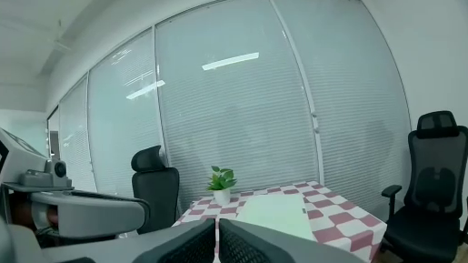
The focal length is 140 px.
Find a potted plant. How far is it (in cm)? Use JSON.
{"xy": [224, 179], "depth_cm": 76.3}
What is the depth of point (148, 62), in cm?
102.2
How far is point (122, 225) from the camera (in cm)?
9.4
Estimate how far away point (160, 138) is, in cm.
102.5
